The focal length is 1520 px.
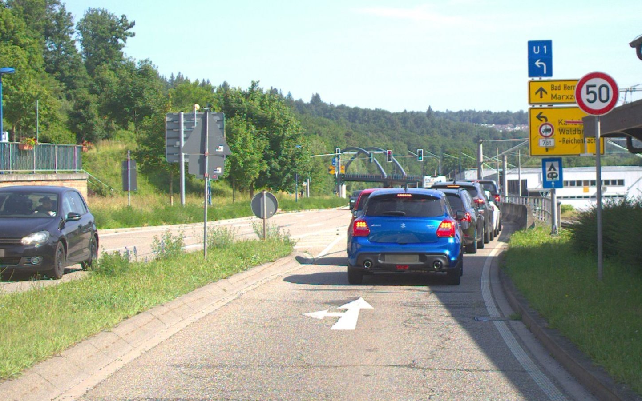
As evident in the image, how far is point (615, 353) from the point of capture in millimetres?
11875

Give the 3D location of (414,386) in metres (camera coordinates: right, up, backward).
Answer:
(0.69, -1.35, -11.12)

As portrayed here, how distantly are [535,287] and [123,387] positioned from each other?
946 centimetres

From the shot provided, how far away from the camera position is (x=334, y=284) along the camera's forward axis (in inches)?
887

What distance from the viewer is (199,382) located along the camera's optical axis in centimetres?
1124

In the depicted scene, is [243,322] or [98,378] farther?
[243,322]

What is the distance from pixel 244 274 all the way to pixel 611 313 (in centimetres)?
840

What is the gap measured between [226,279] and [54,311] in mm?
6395

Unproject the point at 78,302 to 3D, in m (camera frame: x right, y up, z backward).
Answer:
(-2.47, -1.03, -15.58)

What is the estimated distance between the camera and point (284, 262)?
2630 cm

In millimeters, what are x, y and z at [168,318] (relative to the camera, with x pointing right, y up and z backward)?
(-1555, -1191, -15538)

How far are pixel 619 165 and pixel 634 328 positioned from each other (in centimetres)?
2302

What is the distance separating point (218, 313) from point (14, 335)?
530cm

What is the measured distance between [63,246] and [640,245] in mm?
8724

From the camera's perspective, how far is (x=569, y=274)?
2191 centimetres

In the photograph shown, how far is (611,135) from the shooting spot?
1430 inches

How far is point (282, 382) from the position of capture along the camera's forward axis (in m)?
11.2

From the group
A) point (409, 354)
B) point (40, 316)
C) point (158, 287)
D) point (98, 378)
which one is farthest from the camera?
point (158, 287)

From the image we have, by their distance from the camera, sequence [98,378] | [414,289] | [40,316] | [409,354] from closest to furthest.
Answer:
1. [98,378]
2. [409,354]
3. [40,316]
4. [414,289]

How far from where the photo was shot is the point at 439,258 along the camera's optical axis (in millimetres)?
22783

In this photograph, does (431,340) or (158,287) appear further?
(158,287)

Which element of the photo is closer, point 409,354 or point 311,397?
point 311,397

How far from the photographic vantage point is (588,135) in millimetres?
36412
